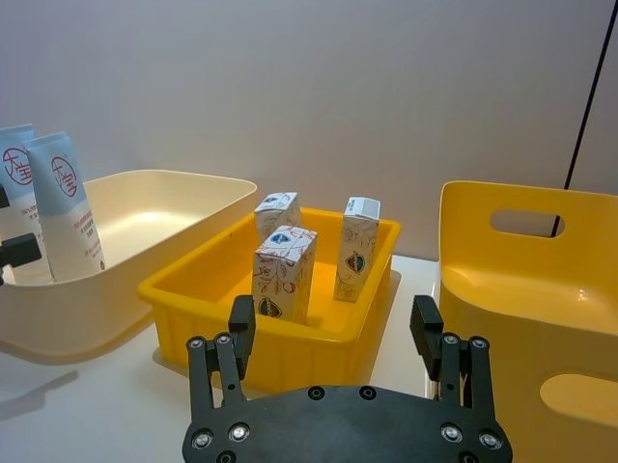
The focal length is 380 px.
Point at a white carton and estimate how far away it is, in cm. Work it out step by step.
Position in the image: (361, 216)
Opposite edges: (350, 301), (363, 198)
Apparent span = sqrt((363 - 350)^2 + (301 - 198)^2) = 104 px
Physical span ≈ 11.1 cm
Depth = focal length * physical span / apparent span = 380 * 11.1 / 104 = 40.6 cm
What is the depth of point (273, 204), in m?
0.39
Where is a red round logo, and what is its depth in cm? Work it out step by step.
Position in the image: (63, 169)
Opposite edges: (59, 157), (72, 196)
Apparent span = sqrt((72 - 59)^2 + (196 - 157)^2) = 41 px
Physical span ≈ 3.7 cm
Depth = focal length * physical span / apparent span = 380 * 3.7 / 41 = 34.3 cm
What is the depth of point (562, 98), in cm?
40.3
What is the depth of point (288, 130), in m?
0.53
